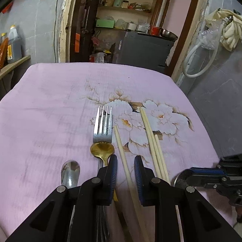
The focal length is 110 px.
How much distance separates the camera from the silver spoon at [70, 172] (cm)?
10.8 centimetres.
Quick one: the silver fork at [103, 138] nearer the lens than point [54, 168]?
nope
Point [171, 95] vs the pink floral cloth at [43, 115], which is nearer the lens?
The pink floral cloth at [43, 115] is closer.
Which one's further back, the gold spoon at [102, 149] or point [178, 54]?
My answer is point [178, 54].
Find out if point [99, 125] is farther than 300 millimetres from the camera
nope
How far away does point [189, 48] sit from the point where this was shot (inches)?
Point [189, 48] sits about 19.1 inches away.
